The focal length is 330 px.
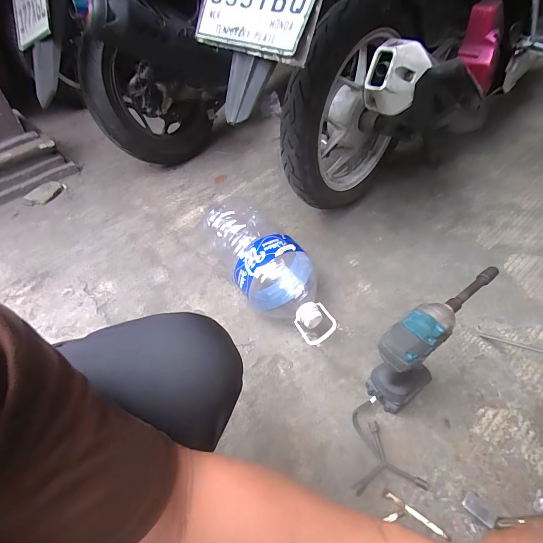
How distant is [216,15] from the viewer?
58.4cm

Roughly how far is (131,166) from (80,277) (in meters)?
0.59

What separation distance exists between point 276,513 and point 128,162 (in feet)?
4.49

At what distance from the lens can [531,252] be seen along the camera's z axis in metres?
0.87

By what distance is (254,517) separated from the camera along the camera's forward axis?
0.26m

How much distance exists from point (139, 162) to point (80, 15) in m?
0.50

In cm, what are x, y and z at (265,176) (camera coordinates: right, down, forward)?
(-2.4, -35.5, 122.5)

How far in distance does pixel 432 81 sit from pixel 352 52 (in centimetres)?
21.3

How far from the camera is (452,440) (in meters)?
0.59

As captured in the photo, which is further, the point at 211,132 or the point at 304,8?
the point at 211,132

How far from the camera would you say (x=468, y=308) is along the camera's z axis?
761mm

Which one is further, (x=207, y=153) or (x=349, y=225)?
(x=207, y=153)

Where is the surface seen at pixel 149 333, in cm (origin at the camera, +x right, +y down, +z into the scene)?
(-12.3, 6.3, 33.3)

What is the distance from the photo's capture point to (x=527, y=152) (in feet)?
3.85

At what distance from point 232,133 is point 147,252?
759mm

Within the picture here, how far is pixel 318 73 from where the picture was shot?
0.69 m

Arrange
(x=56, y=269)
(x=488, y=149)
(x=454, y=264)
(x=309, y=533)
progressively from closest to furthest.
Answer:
(x=309, y=533)
(x=454, y=264)
(x=56, y=269)
(x=488, y=149)

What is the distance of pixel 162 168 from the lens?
135.1 cm

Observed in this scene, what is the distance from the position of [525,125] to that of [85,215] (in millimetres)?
1752

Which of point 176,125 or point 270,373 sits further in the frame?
point 176,125

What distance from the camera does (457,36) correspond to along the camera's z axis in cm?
80.1

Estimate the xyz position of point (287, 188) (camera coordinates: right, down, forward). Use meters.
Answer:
(0.056, -0.288, 1.145)

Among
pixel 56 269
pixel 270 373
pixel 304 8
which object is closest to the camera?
pixel 304 8
